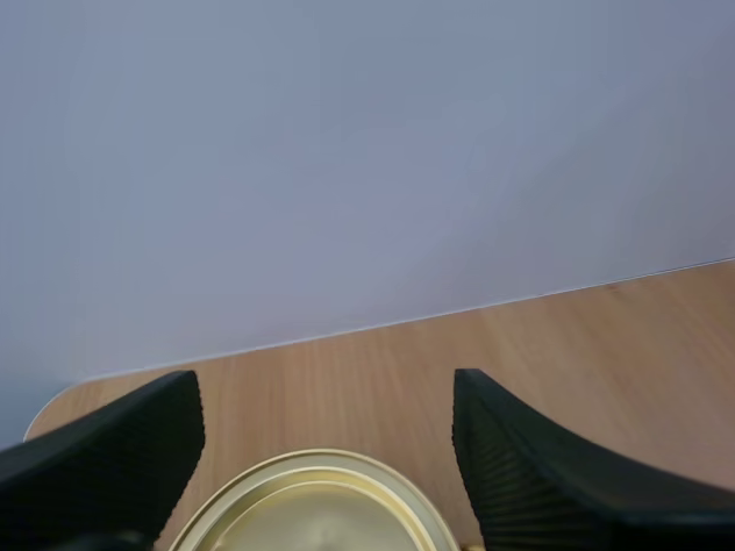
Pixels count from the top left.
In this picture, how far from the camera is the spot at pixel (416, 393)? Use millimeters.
around 341 mm
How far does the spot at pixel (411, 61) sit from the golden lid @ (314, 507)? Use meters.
around 0.234 m
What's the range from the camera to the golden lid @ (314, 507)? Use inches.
around 9.2 in
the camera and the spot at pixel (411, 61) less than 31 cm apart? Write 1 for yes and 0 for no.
1
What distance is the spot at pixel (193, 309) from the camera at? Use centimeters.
around 38.0 cm
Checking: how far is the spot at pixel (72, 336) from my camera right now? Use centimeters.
around 38.1 cm
